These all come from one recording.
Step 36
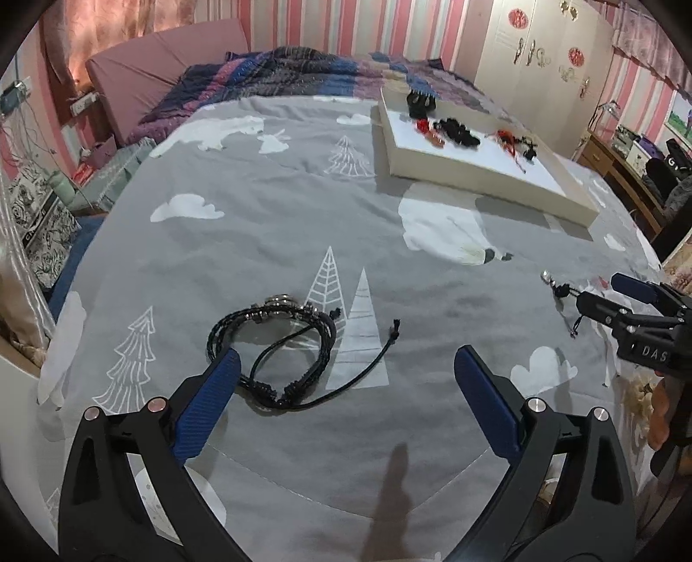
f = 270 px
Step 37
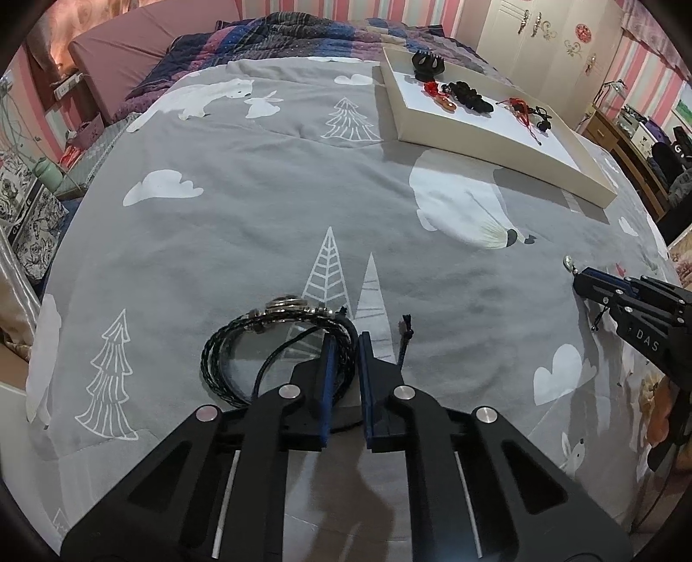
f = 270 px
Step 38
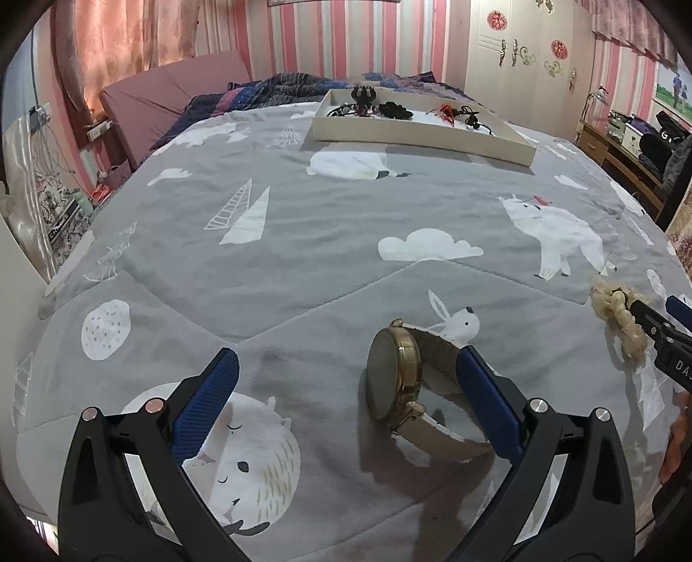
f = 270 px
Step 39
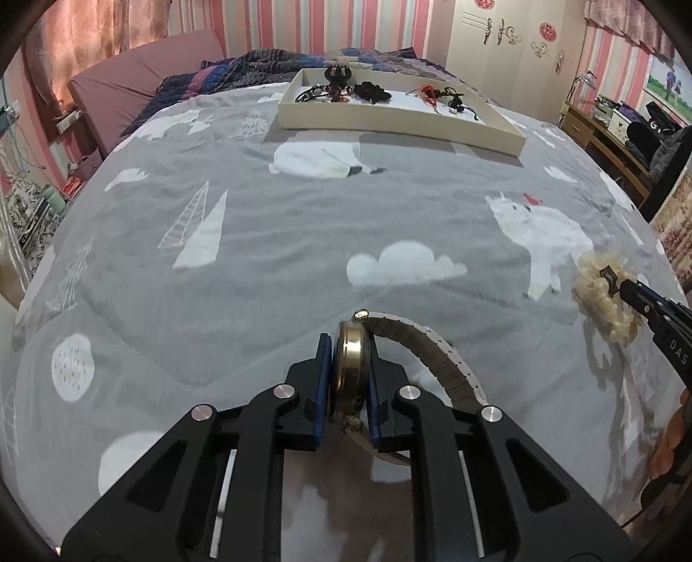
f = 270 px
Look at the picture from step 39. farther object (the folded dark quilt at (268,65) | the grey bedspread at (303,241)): folded dark quilt
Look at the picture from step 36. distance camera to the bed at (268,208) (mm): 214
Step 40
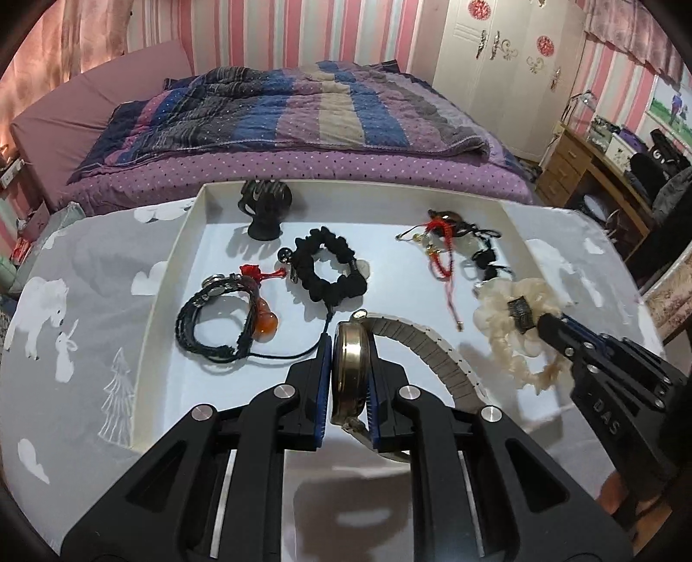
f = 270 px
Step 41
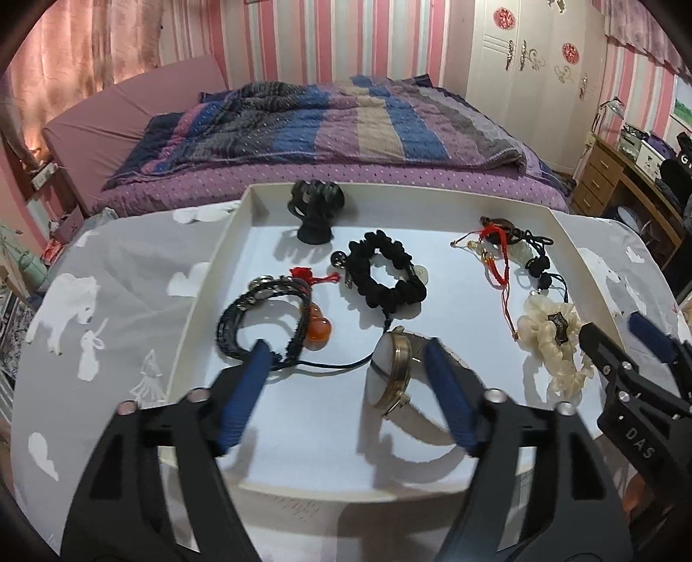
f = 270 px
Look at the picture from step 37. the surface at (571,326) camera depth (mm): 146
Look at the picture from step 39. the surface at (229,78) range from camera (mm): 1207
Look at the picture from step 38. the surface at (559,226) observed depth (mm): 218
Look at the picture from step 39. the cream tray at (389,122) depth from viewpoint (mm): 274
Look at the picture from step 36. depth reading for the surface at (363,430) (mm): 127
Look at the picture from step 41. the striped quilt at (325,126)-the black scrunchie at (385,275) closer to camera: black scrunchie
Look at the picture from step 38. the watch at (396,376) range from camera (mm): 94
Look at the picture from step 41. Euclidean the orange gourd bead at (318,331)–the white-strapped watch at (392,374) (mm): 66
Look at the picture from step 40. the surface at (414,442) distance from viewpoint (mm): 59
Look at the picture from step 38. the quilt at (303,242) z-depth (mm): 193
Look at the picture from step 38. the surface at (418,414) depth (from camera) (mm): 87
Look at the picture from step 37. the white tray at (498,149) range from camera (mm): 202
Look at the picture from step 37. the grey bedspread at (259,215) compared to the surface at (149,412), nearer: surface at (149,412)
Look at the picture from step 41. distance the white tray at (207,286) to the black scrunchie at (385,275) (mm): 135
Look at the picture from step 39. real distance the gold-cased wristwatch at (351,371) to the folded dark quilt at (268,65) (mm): 1929
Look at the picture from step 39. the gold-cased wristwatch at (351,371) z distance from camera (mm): 86
